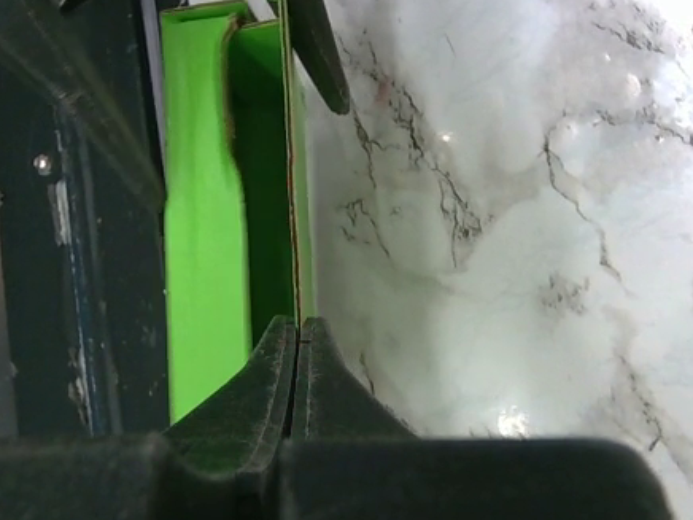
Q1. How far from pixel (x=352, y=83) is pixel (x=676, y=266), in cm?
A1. roughly 14.0 cm

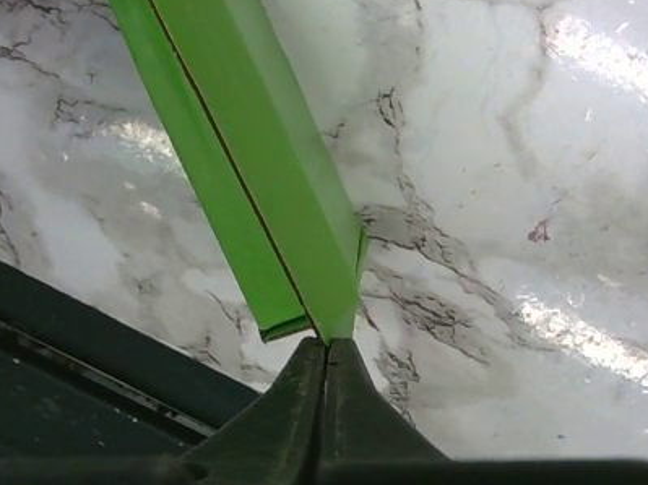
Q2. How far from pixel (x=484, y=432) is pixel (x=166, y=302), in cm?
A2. roughly 13.6 cm

